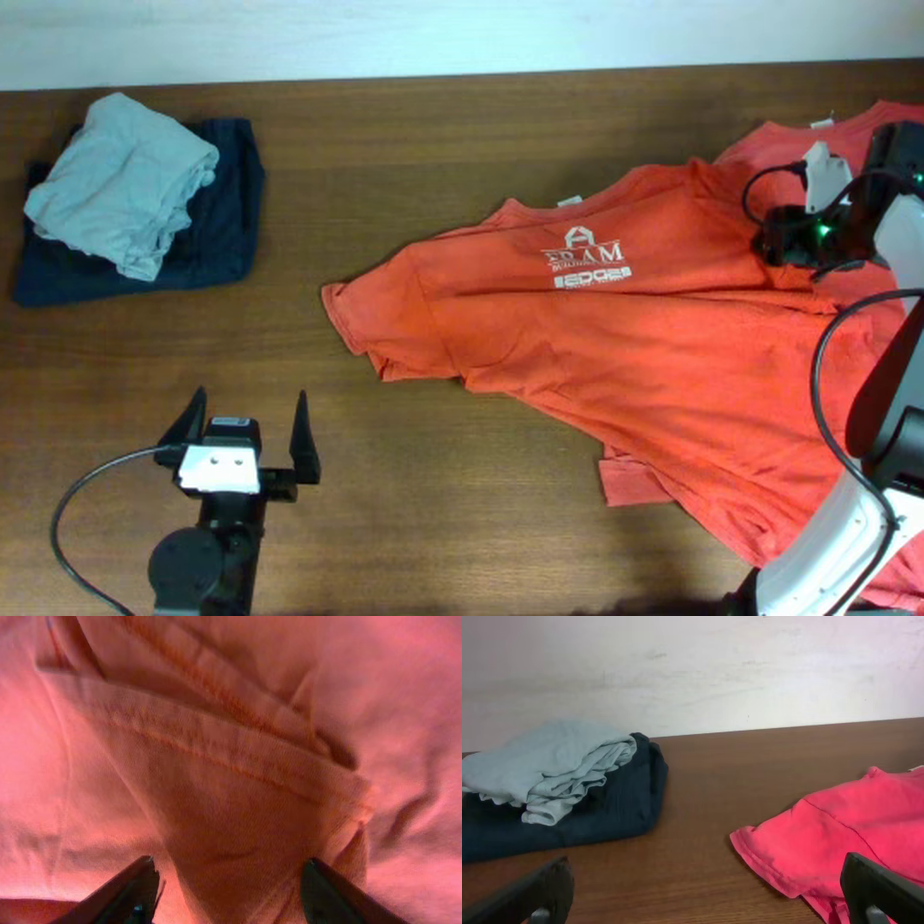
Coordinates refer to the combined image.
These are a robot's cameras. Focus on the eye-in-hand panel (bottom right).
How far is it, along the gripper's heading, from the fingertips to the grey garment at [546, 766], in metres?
0.233 metres ahead.
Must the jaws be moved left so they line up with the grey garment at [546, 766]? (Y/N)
Y
